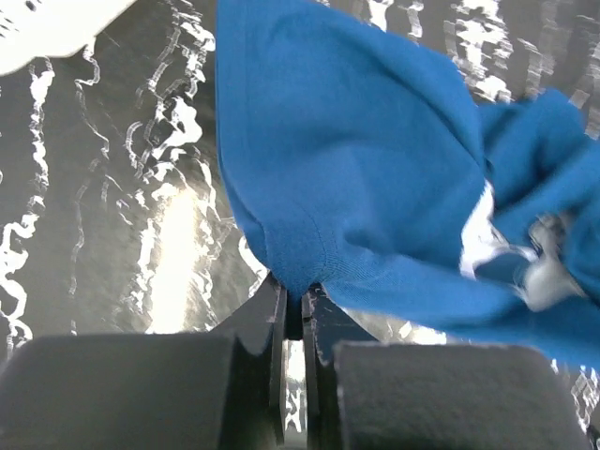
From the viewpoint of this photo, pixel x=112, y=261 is 13.4 in away.
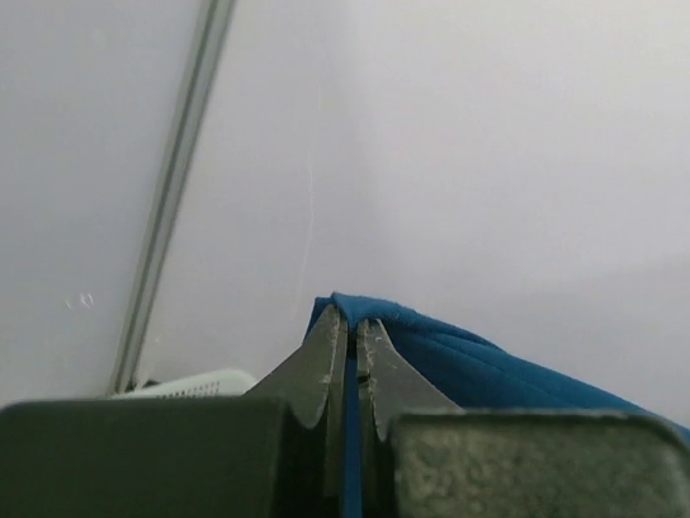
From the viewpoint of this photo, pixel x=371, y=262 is 29.5 in away.
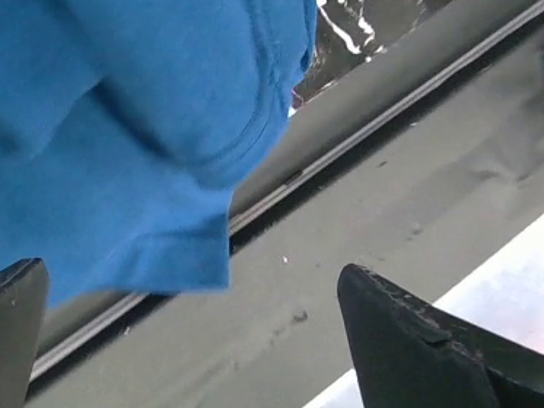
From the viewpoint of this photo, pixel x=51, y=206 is 7.4 in away.
